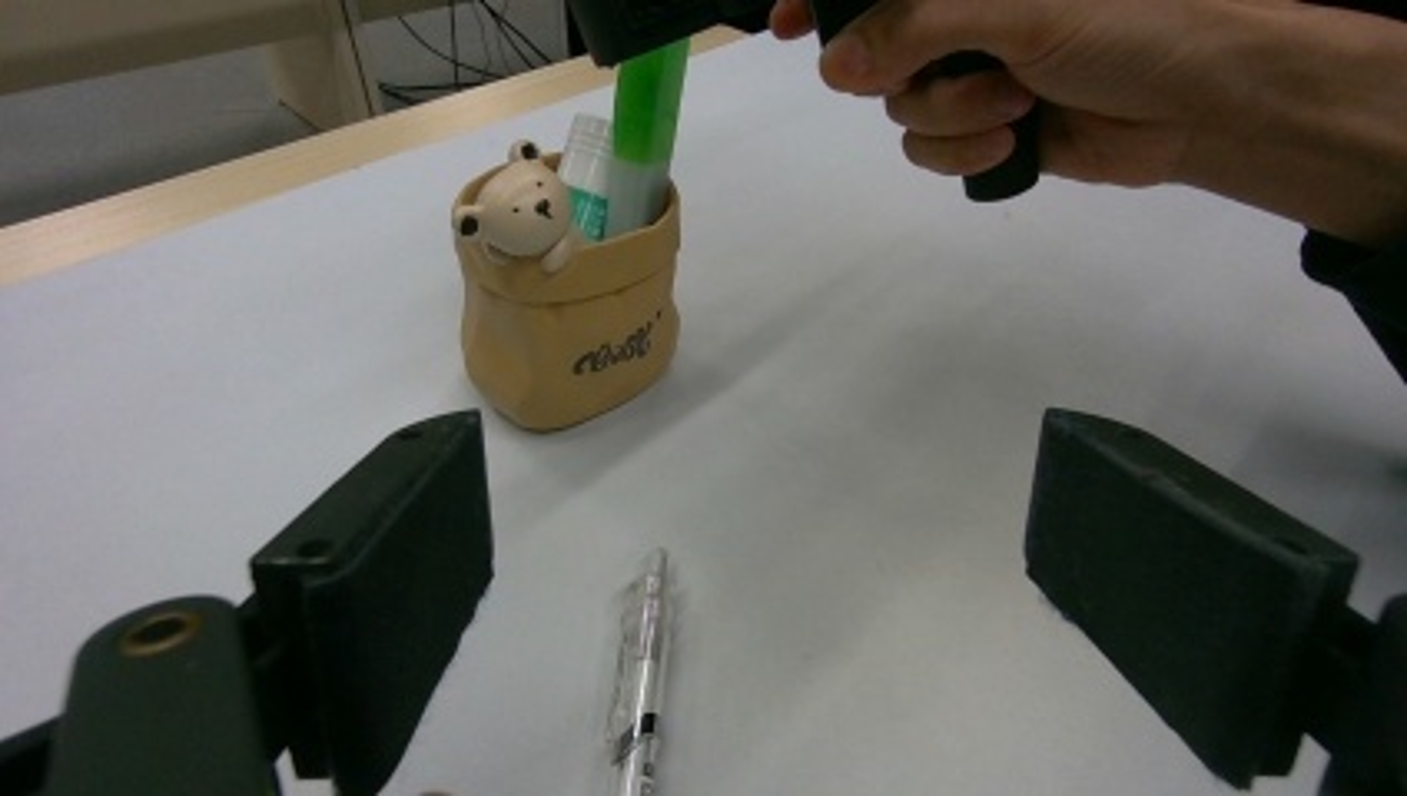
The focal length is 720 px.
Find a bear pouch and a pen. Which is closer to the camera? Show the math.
Bear pouch: pixel (569, 333), depth ≈ 24.4 cm
Pen: pixel (632, 724), depth ≈ 19.2 cm
Depths: 19.2 < 24.4
Closer: pen
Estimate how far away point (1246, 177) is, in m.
0.230
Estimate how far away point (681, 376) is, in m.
0.300
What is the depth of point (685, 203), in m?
0.399
